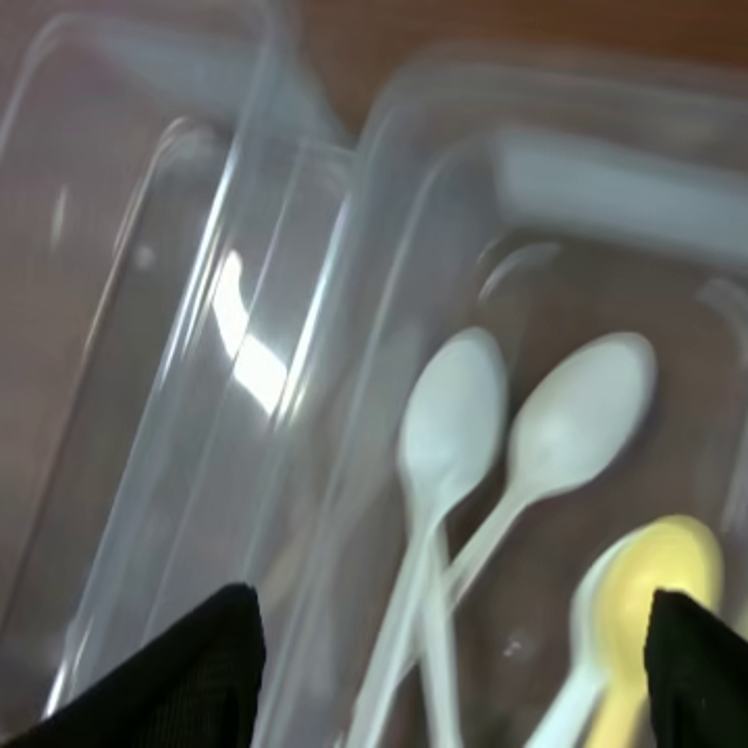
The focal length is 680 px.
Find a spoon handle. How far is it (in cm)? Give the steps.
Pixel: (481, 547)
Opposite edges: (449, 591), (520, 491)
Apparent size = sqrt((520 - 449)**2 + (591 - 491)**2) = 123 px
True size ~ 4.6 cm
Distance = focal length * true size / apparent size = 680 * 4.6 / 123 = 25.4 cm
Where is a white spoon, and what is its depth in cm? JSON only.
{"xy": [451, 426], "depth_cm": 23.4}
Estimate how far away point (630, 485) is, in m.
0.24
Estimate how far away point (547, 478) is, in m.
0.23
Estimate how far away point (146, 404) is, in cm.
28.8
